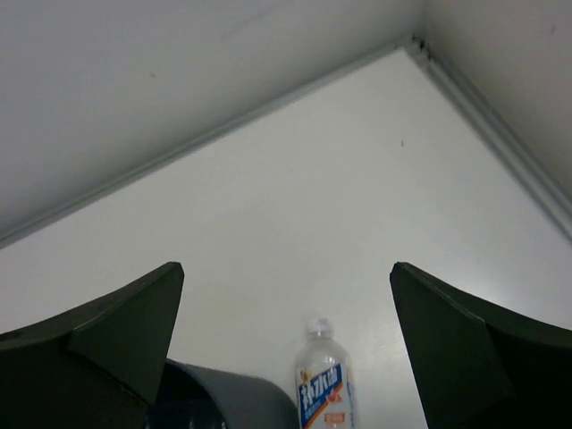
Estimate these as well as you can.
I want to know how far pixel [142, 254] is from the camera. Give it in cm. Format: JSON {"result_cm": 61.0}
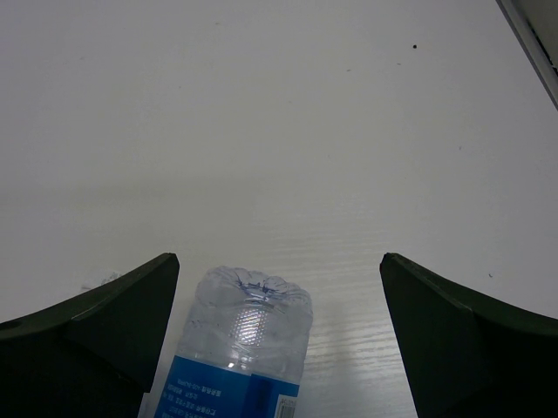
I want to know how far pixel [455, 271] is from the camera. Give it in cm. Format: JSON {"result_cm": 22.0}
